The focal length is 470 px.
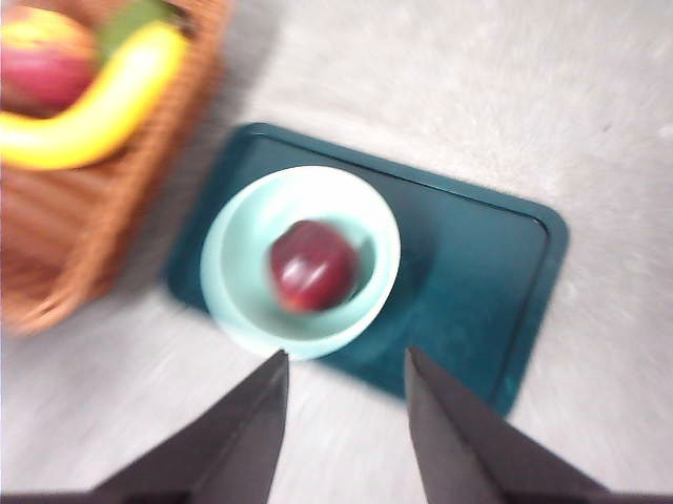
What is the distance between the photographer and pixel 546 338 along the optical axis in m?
0.311

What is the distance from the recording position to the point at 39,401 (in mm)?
361

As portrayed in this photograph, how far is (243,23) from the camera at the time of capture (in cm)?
42.9

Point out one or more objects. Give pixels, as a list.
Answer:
- basket [63, 263]

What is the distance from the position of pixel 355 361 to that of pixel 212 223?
6.19 inches

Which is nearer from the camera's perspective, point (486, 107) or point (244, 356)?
point (244, 356)

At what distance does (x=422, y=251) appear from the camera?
33.9cm

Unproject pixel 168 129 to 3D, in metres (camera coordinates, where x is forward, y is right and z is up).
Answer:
(0.343, -0.127, 0.087)

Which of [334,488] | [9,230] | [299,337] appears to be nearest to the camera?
[299,337]

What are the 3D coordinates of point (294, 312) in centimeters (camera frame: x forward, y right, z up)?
(31.4, -3.3, -4.1)

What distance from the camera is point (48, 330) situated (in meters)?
0.376

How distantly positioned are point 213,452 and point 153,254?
0.332 meters

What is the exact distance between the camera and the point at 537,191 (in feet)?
1.115

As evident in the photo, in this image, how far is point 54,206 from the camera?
15.69 inches

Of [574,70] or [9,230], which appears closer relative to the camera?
[574,70]

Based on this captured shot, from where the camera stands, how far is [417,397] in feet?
0.340

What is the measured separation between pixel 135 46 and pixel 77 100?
0.074m

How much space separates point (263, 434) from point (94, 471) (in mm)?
316
